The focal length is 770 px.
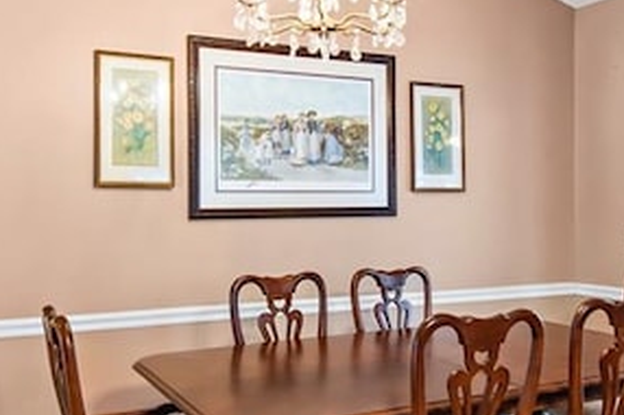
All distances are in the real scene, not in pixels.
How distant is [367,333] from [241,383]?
3.33 feet

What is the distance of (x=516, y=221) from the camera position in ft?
14.2

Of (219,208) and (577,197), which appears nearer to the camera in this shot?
(219,208)

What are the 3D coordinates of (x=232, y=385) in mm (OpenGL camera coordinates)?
(-243, -546, -2379)

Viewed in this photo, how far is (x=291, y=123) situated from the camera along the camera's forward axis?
12.1 ft

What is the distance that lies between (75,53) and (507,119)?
7.68ft

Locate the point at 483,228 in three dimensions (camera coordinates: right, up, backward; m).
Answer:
(0.95, -0.11, -4.22)

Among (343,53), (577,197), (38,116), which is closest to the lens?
(38,116)

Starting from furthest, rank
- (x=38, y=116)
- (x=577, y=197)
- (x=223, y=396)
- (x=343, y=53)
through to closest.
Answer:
(x=577, y=197) → (x=343, y=53) → (x=38, y=116) → (x=223, y=396)

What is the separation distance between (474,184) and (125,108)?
1.93 metres

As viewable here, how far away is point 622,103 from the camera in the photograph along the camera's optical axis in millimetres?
4179

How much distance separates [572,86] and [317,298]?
6.71 feet

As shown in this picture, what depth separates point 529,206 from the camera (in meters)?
4.36

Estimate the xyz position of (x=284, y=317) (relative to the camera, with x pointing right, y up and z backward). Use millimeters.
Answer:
(-118, -486, -3410)

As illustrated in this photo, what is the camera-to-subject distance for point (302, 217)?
3719mm

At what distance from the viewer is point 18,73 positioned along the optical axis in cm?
316

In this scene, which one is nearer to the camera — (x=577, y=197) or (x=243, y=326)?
(x=243, y=326)

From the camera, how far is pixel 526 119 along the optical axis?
4352 millimetres

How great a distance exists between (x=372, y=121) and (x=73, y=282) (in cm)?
163

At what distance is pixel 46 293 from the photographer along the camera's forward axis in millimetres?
3209

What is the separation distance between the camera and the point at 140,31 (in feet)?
11.1

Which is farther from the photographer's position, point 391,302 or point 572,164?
point 572,164

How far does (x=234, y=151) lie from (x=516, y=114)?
1718 mm
